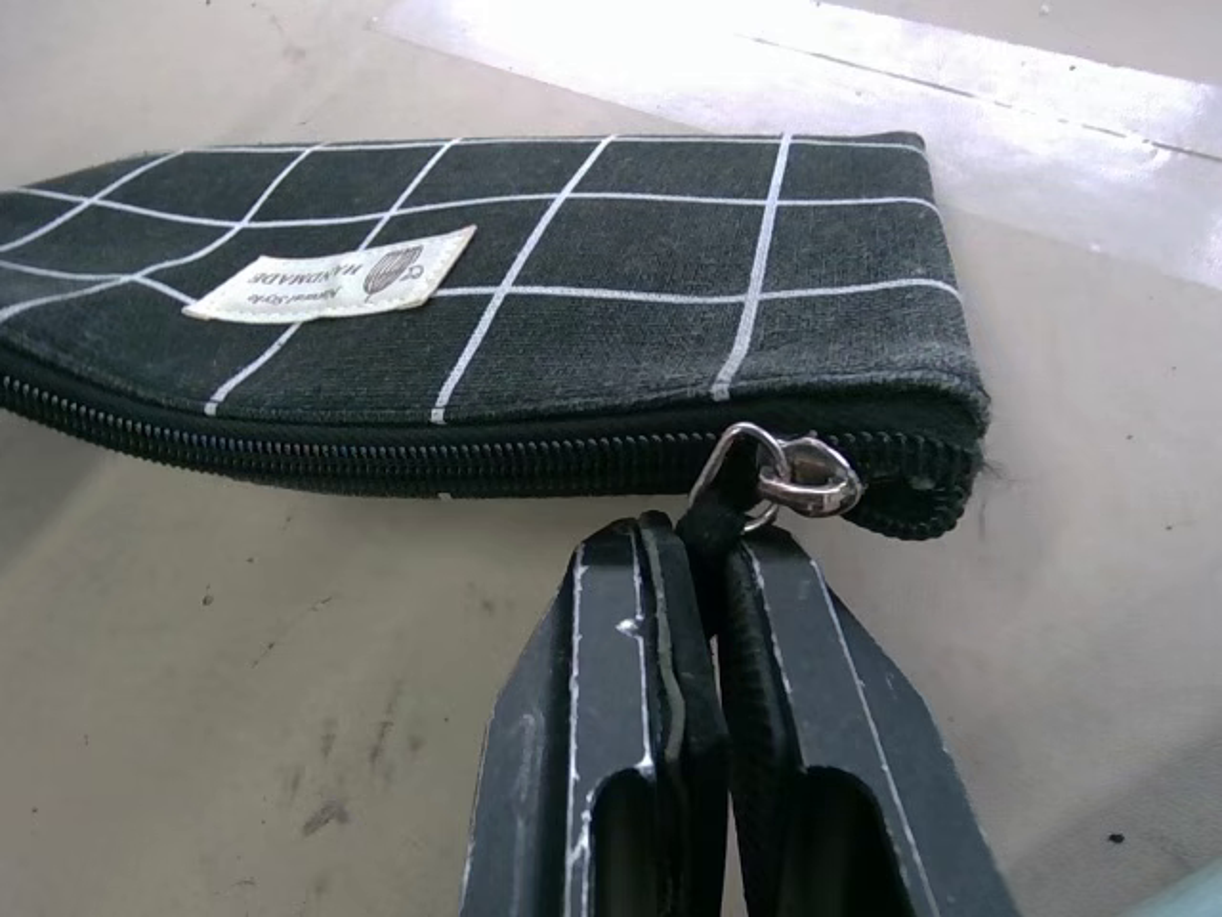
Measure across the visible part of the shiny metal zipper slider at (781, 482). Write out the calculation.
Actual size: about 1.2 cm
Opposite edges: (759, 528), (803, 437)
Apparent size = sqrt((803 - 759)^2 + (528 - 437)^2) = 101 px
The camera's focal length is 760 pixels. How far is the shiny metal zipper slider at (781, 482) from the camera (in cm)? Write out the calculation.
Distance = focal length * actual size / apparent size = 760 * 1.2 / 101 = 9.0 cm
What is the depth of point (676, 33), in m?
0.21
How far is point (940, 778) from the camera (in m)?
0.06
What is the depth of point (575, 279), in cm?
12.3
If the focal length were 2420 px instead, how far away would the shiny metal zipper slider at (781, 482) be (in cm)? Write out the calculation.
Distance = focal length * actual size / apparent size = 2420 * 1.2 / 101 = 28.8 cm
